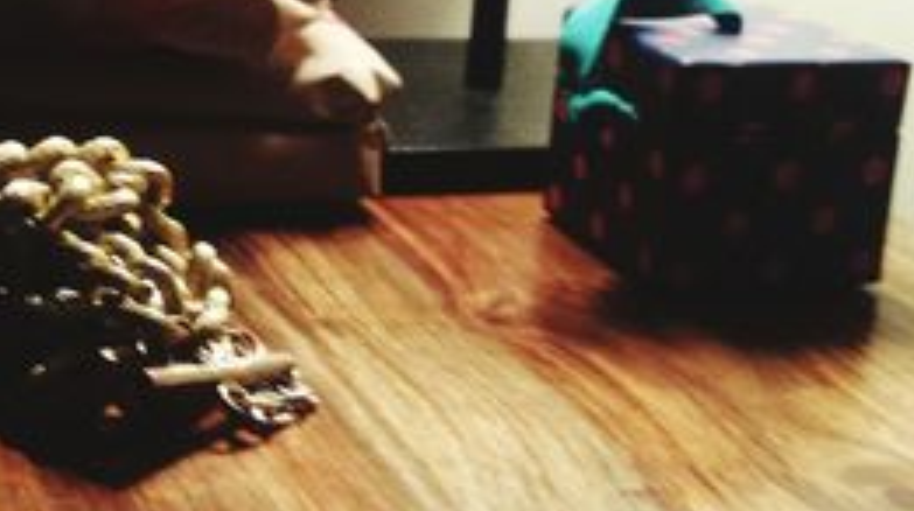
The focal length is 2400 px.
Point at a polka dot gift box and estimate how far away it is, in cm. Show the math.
Position in the image: (723, 141)
Edge pixels: (558, 82), (887, 201)
Size in pixels = √((887 - 558)² + (201 - 82)²) = 350 px
Actual size ≈ 9.5 cm
Distance from the camera = focal length × actual size / size in pixels = 2400 × 9.5 / 350 = 65.1 cm
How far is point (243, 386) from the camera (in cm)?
58.0
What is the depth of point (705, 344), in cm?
63.1
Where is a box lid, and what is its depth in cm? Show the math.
Position in the image: (758, 78)
Edge pixels: (604, 64), (905, 89)
Size in pixels = √((905 - 604)² + (89 - 64)²) = 302 px
Actual size ≈ 8.0 cm
Distance from the camera = focal length × actual size / size in pixels = 2400 × 8.0 / 302 = 63.6 cm
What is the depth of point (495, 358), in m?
0.614
